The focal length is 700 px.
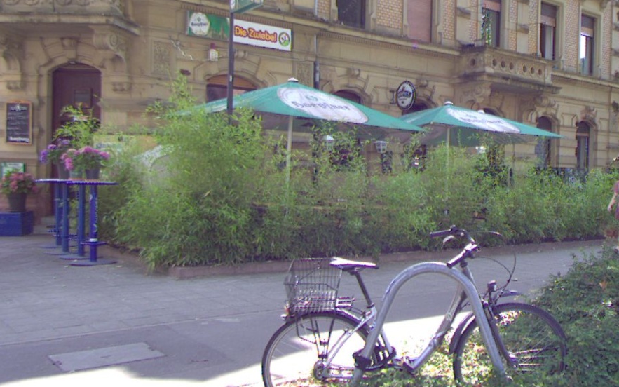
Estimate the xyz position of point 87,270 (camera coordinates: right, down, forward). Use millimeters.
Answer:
(-3004, 1030, 10013)

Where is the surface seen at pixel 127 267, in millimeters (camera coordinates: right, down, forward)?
(-2555, 1009, 10267)

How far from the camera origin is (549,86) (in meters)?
21.0

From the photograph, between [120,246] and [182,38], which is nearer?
[120,246]

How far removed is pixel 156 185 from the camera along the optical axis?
11.1 m

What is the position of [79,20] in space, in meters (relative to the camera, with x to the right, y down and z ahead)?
(-4.40, -3.23, 14.09)

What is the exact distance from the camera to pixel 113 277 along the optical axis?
931cm

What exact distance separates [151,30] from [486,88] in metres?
9.60

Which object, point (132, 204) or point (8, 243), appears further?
point (8, 243)

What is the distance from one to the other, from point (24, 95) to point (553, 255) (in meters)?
11.5

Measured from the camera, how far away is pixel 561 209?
1438 centimetres

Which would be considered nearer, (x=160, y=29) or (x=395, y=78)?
(x=160, y=29)

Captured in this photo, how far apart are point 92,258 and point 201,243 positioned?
6.72 feet

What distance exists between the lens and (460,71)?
66.8 feet

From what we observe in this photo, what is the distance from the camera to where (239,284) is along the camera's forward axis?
8.90m

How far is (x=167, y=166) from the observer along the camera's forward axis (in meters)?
10.7

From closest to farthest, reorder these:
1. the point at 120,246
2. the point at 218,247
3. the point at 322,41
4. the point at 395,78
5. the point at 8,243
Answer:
the point at 218,247 < the point at 120,246 < the point at 8,243 < the point at 322,41 < the point at 395,78

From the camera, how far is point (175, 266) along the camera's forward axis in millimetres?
9547

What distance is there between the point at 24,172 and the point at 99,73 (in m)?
2.54

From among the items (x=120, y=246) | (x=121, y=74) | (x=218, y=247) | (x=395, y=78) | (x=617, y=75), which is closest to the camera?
(x=617, y=75)

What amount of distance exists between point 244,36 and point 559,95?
12471 millimetres

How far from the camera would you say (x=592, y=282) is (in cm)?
501

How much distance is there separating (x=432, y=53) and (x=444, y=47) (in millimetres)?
409
